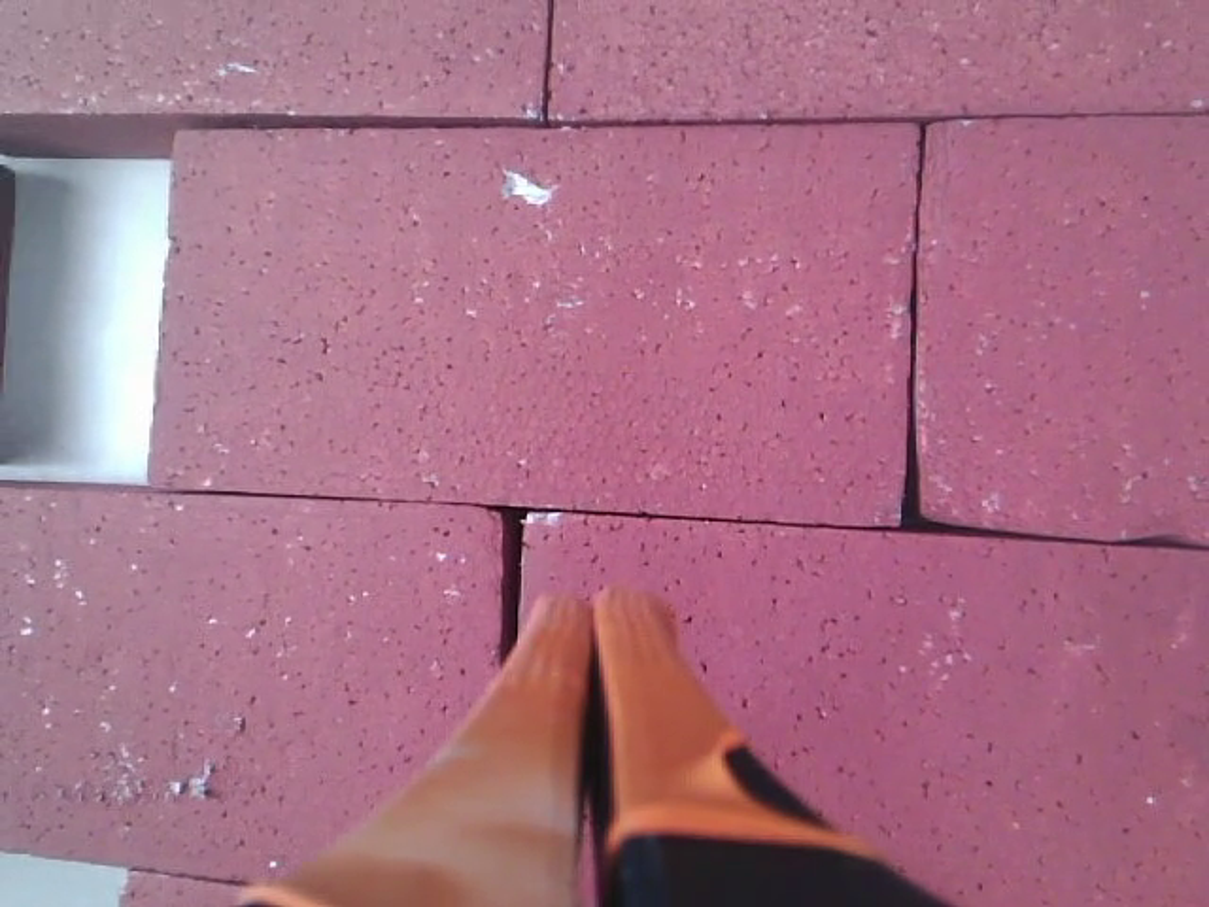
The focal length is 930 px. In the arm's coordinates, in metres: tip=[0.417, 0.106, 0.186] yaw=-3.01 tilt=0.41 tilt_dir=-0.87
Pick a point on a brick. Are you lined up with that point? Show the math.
Brick: pixel (1064, 373)
Spot straight below the gripper: (709, 515)
Error right in the image ≈ 0.097 m
Error up in the image ≈ 0.044 m
Image right, in the arm's axes = (cos(yaw), sin(yaw)) = (cos(-3.01), sin(-3.01)) = (-0.991, -0.131)
Image up, in the arm's axes = (-sin(yaw), cos(yaw)) = (0.131, -0.991)
Move = error right × image right + error up × image up = 0.097 × (-0.991, -0.131) + 0.044 × (0.131, -0.991) = (-0.090, -0.056) m
New position = tip + move = (0.417, 0.106) + (-0.090, -0.056) = (0.327, 0.050) m
Length of the move = √((-0.090)² + (-0.056)²) = 0.106 m
Lined up (within 0.02 m)? 0.106 ≥ 0.02, so no
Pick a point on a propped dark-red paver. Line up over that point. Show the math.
Propped dark-red paver: pixel (233, 669)
Spot straight below the gripper: (709, 515)
Error right in the image ≈ -0.151 m
Error up in the image ≈ -0.056 m
Image right, in the arm's axes = (cos(yaw), sin(yaw)) = (cos(-3.01), sin(-3.01)) = (-0.991, -0.131)
Image up, in the arm's axes = (-sin(yaw), cos(yaw)) = (0.131, -0.991)
Move = error right × image right + error up × image up = -0.151 × (-0.991, -0.131) + (-0.056) × (0.131, -0.991) = (0.142, 0.075) m
New position = tip + move = (0.417, 0.106) + (0.142, 0.075) = (0.559, 0.181) m
Length of the move = √(0.142² + 0.075²) = 0.161 m
Lined up already (within 0.02 m)? 0.161 ≥ 0.02, so no
